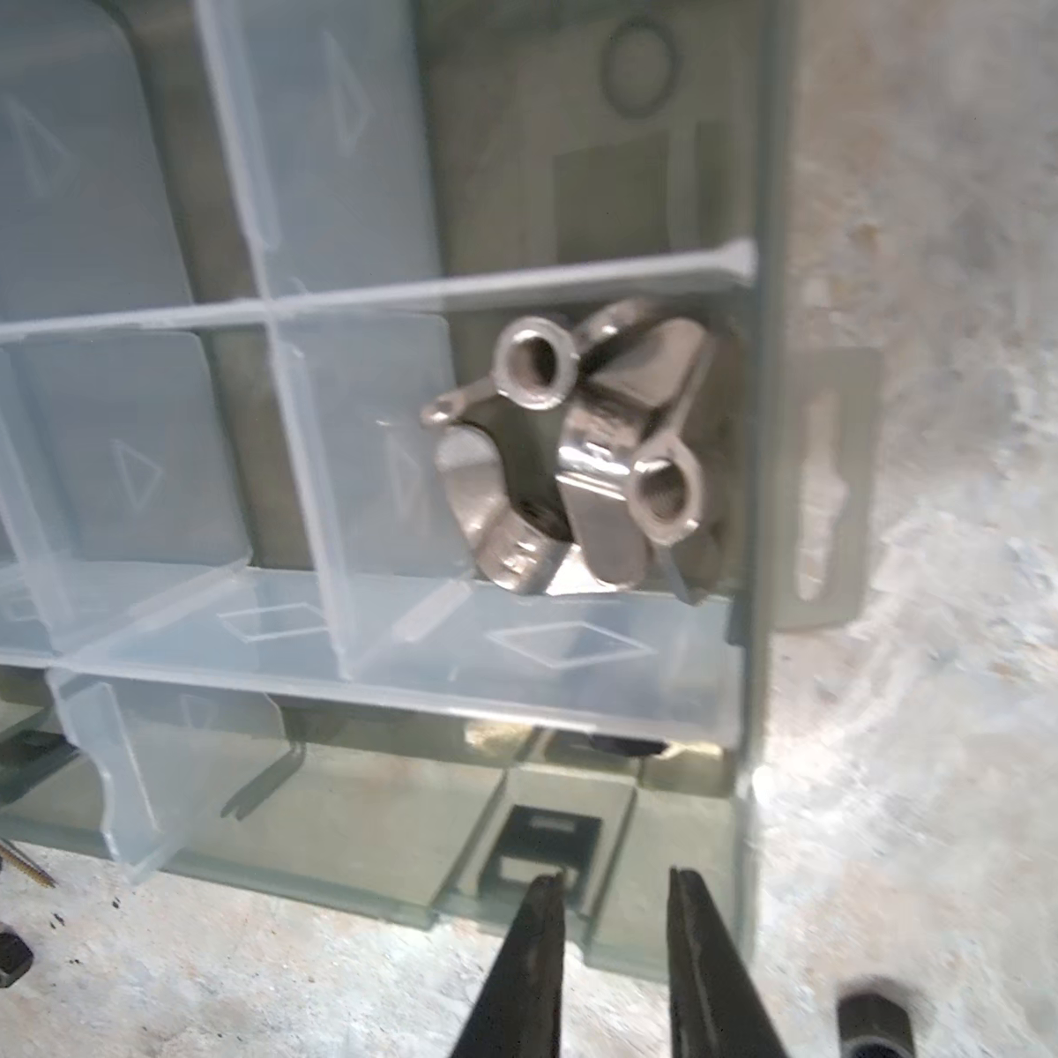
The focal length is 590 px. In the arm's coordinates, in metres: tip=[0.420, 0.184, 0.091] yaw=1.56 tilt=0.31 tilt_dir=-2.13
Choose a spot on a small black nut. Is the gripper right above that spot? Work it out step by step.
Small black nut: pixel (6, 957)
Spot straight below the gripper: (680, 687)
Gap right in the image ~ -0.327 m
Gap up in the image ~ -0.181 m
Image right, in the arm's axes = (cos(yaw), sin(yaw)) = (cos(1.56), sin(1.56)) = (0.011, 1.000)
Image up, in the arm's axes = (-sin(yaw), cos(yaw)) = (-1.000, 0.011)
Move = gap right * image right + gap up * image up = -0.327 * (0.011, 1.000) + (-0.181) * (-1.000, 0.011) = (0.177, -0.329) m
Target = tip + move = (0.420, 0.184) + (0.177, -0.329) = (0.597, -0.145) m
Distance to move = sqrt(0.177**2 + (-0.329)**2) = 0.374 m
Lined up (within 0.02 m)? 0.374 >= 0.02, so no
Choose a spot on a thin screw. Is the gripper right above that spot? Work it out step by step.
Thin screw: pixel (30, 868)
Spot straight below the gripper: (680, 687)
Gap right in the image ~ -0.296 m
Gap up in the image ~ -0.127 m
Image right, in the arm's axes = (cos(yaw), sin(yaw)) = (cos(1.56), sin(1.56)) = (0.011, 1.000)
Image up, in the arm's axes = (-sin(yaw), cos(yaw)) = (-1.000, 0.011)
Move = gap right * image right + gap up * image up = -0.296 * (0.011, 1.000) + (-0.127) * (-1.000, 0.011) = (0.124, -0.297) m
Target = tip + move = (0.420, 0.184) + (0.124, -0.297) = (0.544, -0.113) m
Distance to move = sqrt(0.124**2 + (-0.297)**2) = 0.322 m
Lined up (within 0.02 m)? 0.322 >= 0.02, so no
